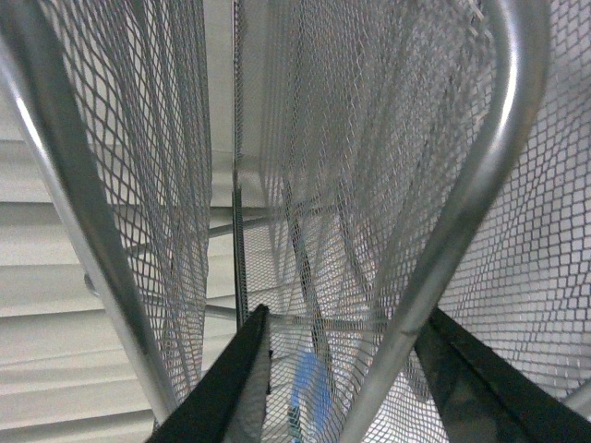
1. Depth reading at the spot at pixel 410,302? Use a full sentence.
Relative to the camera, the spot at pixel 410,302 sits at a depth of 81 mm.
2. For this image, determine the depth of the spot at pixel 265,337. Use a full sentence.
Looking through the camera, the spot at pixel 265,337 is about 86 mm away.
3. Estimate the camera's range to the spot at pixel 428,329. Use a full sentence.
The picture puts the spot at pixel 428,329 at a depth of 83 mm.
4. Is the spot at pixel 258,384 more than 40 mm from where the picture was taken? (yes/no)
yes
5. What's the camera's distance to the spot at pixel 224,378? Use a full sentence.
Measured from the camera, the spot at pixel 224,378 is 71 mm away.
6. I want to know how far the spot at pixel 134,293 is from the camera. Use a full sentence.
Measured from the camera, the spot at pixel 134,293 is 77 mm away.
